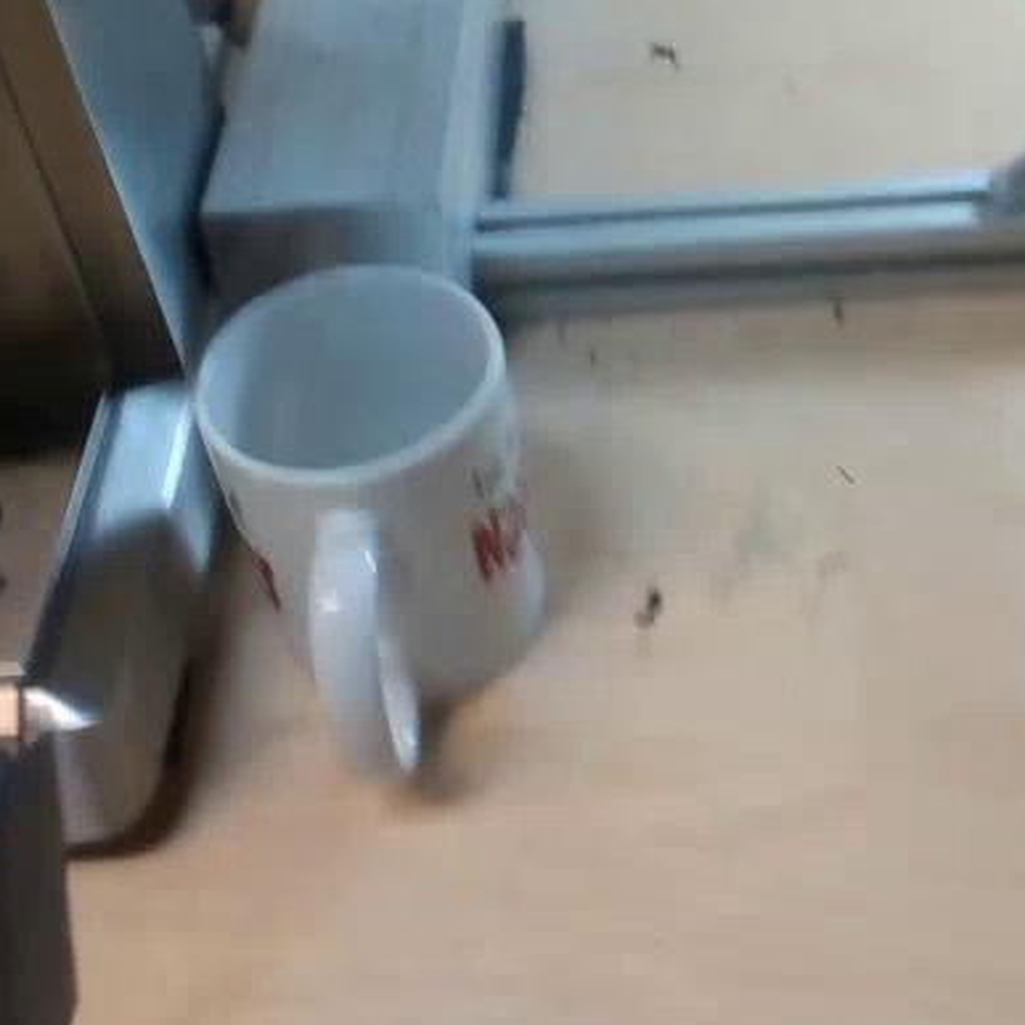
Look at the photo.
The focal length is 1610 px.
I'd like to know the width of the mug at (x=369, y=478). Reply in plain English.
That'd be about 7.3 cm.
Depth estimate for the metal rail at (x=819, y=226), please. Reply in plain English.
I'd say 54.1 cm.
